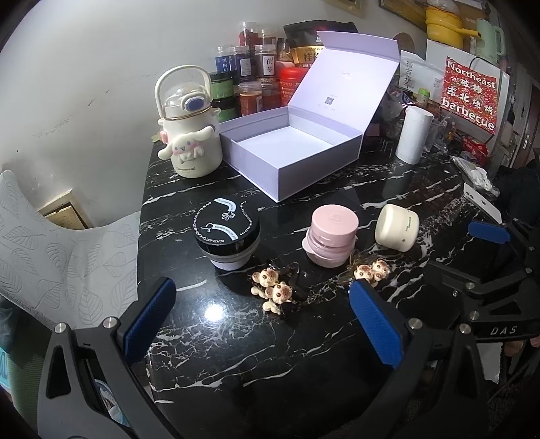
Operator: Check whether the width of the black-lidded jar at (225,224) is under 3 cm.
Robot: No.
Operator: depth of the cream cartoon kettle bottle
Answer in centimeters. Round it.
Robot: 28 cm.
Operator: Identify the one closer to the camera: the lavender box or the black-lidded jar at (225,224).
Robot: The black-lidded jar.
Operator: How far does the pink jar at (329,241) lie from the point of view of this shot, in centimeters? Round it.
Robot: 20 cm.
